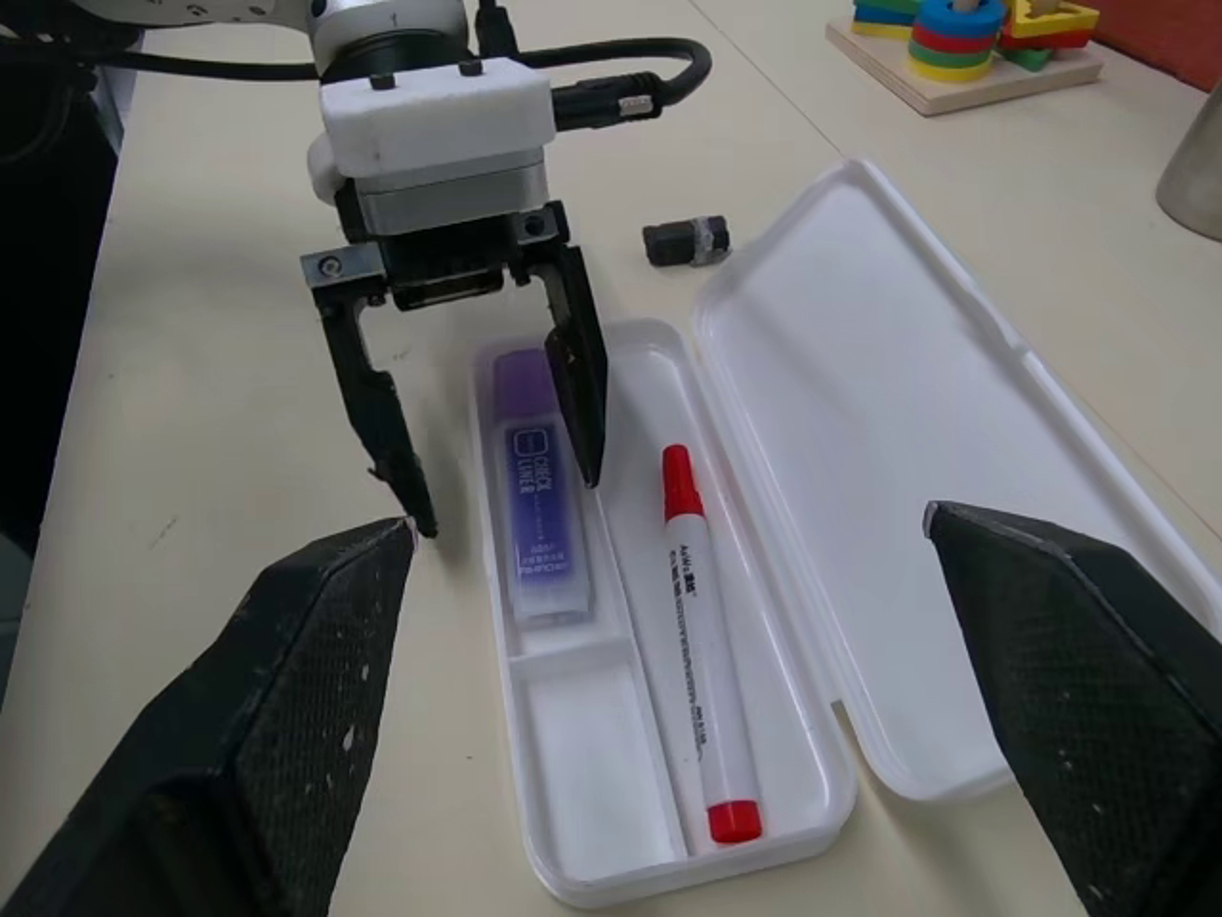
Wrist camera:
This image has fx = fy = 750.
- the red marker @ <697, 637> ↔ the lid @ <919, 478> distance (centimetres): 8.5
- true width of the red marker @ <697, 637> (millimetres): 15
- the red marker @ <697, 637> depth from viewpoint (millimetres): 245
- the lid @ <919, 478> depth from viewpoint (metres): 0.218
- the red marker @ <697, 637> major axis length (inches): 5.3
